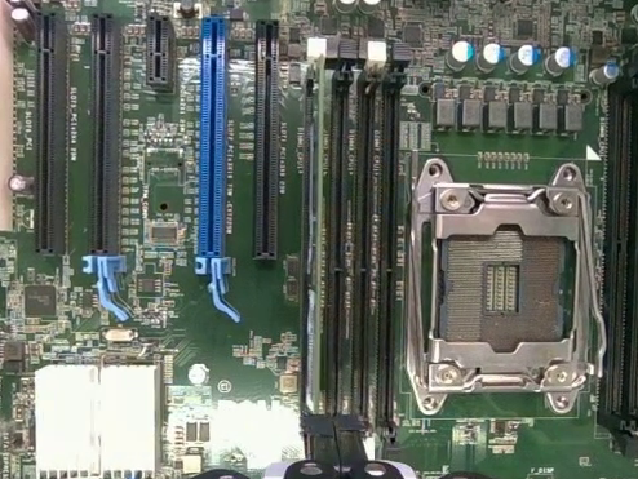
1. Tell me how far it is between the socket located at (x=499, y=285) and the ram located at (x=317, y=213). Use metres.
Roughly 0.079 m.
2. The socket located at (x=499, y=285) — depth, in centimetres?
Roughly 20.6 cm.
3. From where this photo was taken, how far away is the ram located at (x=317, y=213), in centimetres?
Roughly 20.2 cm.
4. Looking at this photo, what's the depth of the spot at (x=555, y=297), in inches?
Roughly 8.2 in.
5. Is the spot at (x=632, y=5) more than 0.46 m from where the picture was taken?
No.
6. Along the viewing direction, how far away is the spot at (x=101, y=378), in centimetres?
Roughly 18.9 cm.
